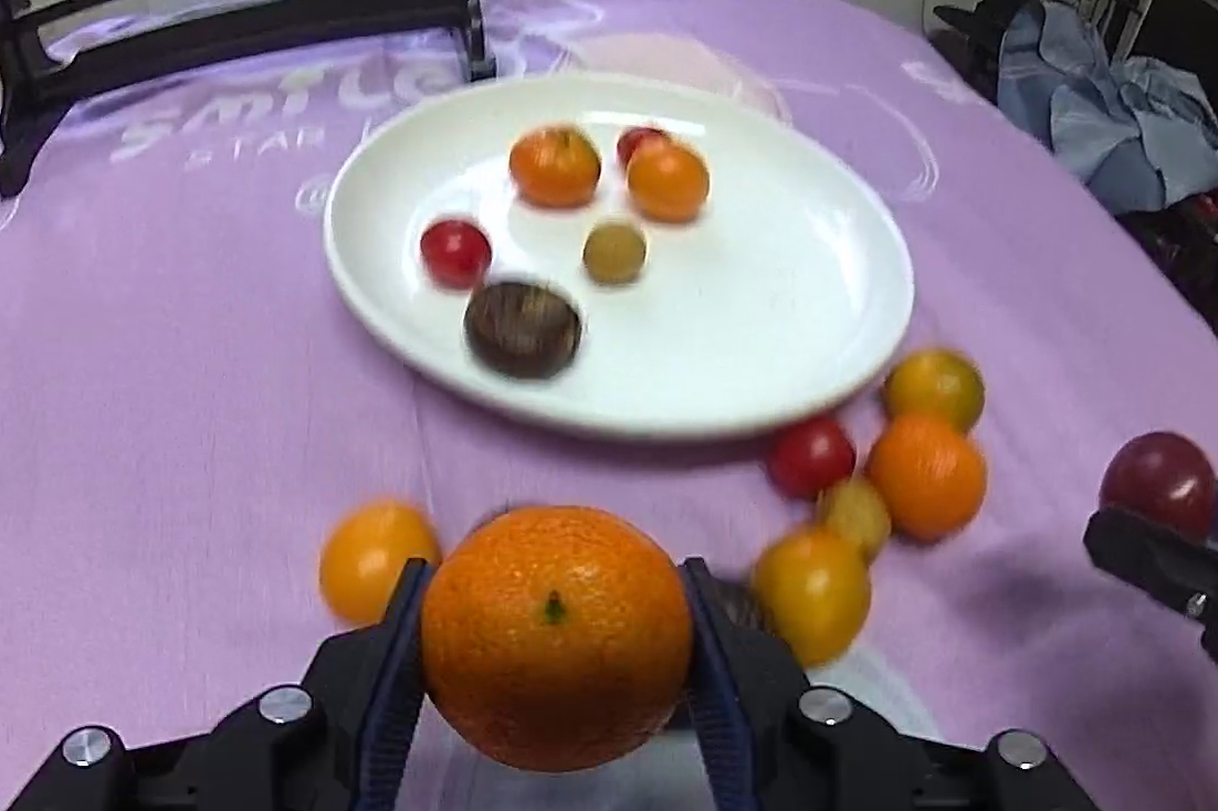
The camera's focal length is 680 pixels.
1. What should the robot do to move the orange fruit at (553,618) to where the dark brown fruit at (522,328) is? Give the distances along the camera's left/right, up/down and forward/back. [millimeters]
Left: 11 mm, then up: 58 mm, then forward: 140 mm.
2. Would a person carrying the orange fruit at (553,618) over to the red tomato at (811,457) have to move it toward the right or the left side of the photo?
Right.
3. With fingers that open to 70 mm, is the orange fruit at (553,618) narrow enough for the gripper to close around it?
Yes.
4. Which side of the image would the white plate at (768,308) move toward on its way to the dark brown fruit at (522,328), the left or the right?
Left.
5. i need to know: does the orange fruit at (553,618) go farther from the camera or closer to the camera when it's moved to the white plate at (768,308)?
Farther.
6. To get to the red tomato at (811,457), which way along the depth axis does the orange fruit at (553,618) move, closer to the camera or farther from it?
Farther.
